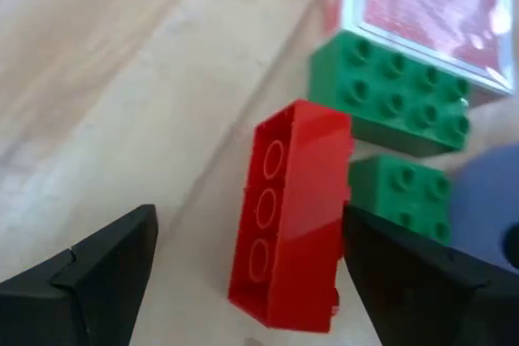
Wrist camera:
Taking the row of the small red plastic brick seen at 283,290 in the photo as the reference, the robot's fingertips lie above it.
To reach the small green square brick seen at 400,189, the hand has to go right.
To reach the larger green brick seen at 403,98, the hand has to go right.
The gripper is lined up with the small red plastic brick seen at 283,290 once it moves 0.6cm to the right and 0.6cm down.
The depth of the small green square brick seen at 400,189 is 11.8cm.
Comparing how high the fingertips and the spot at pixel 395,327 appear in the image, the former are higher.
